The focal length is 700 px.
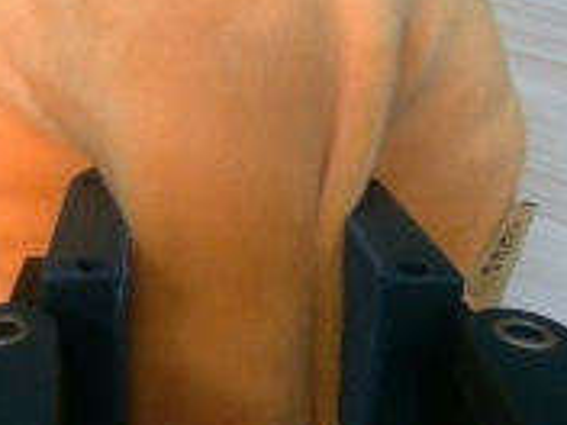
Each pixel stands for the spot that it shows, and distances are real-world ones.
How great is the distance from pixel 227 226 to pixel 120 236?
0.042ft

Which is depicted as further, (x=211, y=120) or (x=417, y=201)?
(x=417, y=201)

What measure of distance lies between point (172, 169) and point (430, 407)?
0.040 m

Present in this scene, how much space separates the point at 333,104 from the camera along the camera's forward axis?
0.089 metres

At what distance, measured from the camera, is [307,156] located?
8.8cm

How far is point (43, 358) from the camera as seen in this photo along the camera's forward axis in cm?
6.4

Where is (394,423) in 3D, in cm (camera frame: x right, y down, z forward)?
(1.2, 2.4, 8.3)

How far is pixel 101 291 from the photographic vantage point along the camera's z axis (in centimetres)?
7.3

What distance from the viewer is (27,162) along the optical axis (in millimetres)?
93

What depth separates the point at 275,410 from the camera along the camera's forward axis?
0.087 metres

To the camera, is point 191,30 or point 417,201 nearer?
point 191,30

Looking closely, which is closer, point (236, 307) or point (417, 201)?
point (236, 307)

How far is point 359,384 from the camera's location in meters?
0.085

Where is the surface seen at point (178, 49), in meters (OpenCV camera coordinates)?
(-0.012, -0.019, 0.081)

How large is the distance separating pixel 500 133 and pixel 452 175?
1.1 centimetres

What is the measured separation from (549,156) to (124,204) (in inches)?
7.92

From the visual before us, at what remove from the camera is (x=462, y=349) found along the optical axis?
7.6 centimetres
